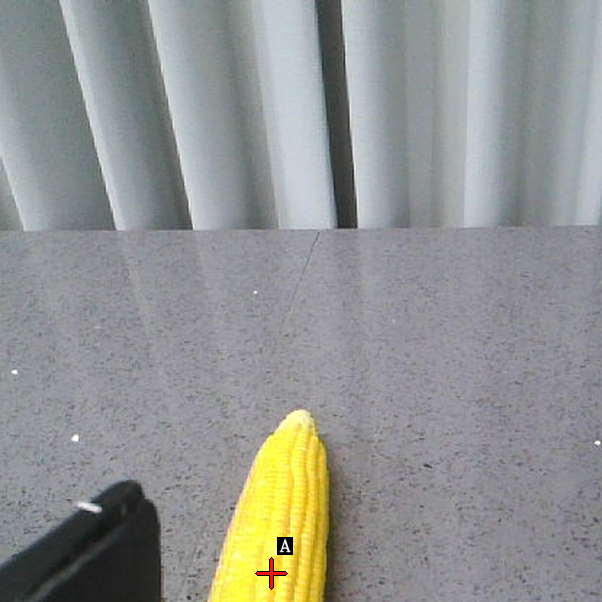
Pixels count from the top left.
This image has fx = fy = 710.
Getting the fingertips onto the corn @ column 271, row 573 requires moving 5.0 cm to the left, 13.8 cm down and 15.8 cm forward.
